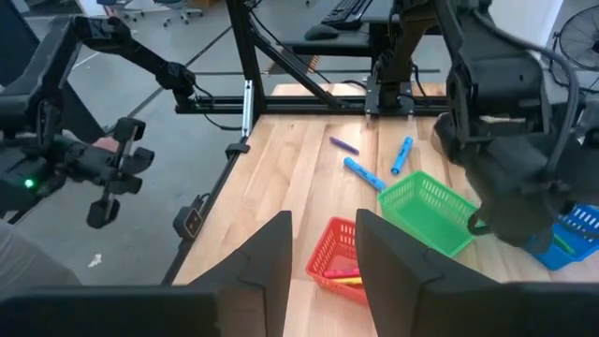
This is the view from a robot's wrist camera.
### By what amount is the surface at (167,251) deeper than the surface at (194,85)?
2.2 ft.

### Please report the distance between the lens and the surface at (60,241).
5.6 ft.

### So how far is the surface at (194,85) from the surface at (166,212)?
3.6 ft.

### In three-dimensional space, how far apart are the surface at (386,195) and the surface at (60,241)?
6.4 ft.

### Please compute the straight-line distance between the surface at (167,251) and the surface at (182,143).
3.2 ft.

